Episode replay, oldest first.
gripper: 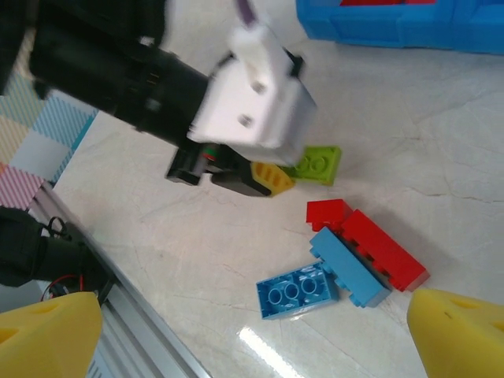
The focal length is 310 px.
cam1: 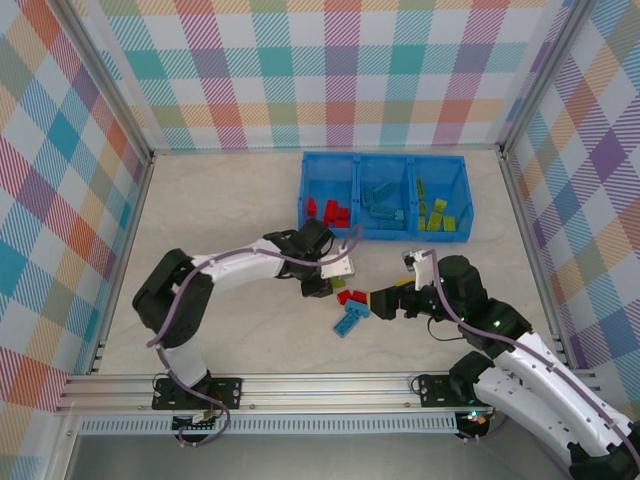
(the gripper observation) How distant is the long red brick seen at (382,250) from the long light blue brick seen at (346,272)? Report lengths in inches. 1.2 in.
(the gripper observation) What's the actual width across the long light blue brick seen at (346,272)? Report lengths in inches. 1.0 in.
